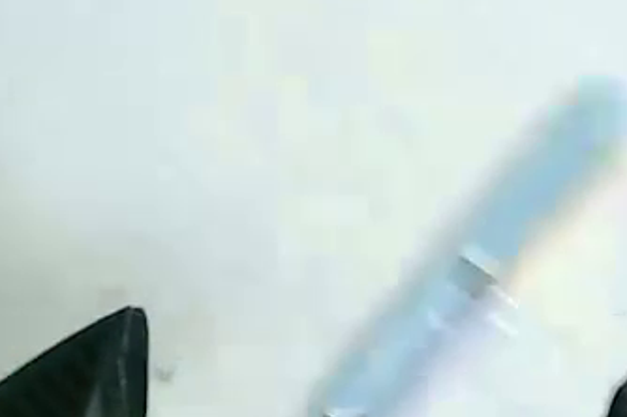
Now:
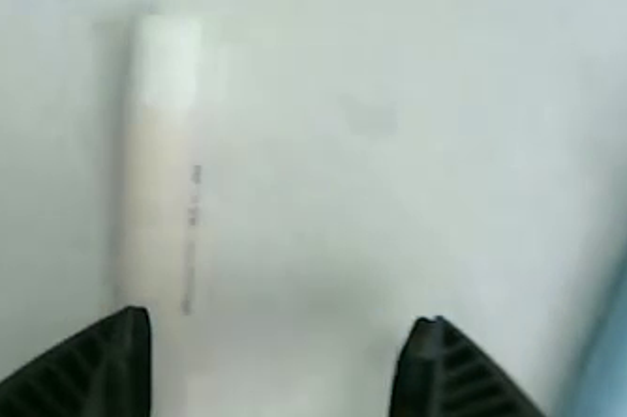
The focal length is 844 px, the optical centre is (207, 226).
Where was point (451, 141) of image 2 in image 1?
[369, 107]
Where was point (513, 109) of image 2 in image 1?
[401, 95]
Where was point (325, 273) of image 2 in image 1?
[298, 166]
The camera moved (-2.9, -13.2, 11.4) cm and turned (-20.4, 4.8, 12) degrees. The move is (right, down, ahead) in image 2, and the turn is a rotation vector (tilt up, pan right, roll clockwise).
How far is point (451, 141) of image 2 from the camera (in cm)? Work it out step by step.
Same point in image 1: (369, 107)
Lens distortion: small
Corrected for the turn = (369, 107) rotated by (20.4, -4.8, -12) degrees = (247, -254)
Disparity in y = -254 - 141 = -395 px
Pixels from centre = -254 - 226 = -480 px
Depth = (focal length · move down - pixels from centre · move ahead) / disparity = (844 · (-13.2) - (-480) · 11.4) / (-395) = (-11140.8 - (-5472)) / (-395) = -5668.8 / (-395) = 14.4 cm
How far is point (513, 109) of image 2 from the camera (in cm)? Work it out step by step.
Same point in image 1: (401, 95)
Lens distortion: small
Corrected for the turn = (401, 95) rotated by (20.4, -4.8, -12) degrees = (280, -276)
Disparity in y = -276 - 109 = -385 px
Pixels from centre = -276 - 226 = -502 px
Depth = (focal length · move down - pixels from centre · move ahead) / disparity = (844 · (-13.2) - (-502) · 11.4) / (-385) = (-11140.8 - (-5722.8)) / (-385) = -5418 / (-385) = 14.1 cm
